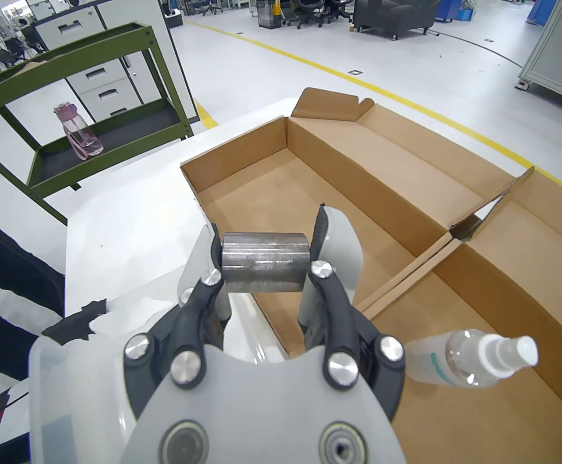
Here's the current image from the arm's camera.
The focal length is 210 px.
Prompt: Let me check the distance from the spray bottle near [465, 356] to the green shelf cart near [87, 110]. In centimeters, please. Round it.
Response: They're about 207 centimeters apart.

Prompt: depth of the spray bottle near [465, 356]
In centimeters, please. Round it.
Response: Maybe 12 centimeters.

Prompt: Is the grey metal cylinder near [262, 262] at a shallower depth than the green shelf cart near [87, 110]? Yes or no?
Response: Yes.

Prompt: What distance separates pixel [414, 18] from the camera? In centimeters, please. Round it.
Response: 215 centimeters or so.

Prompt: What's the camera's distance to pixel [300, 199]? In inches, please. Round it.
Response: Estimated at 14 inches.

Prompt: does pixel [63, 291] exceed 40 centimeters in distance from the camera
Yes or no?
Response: Yes.

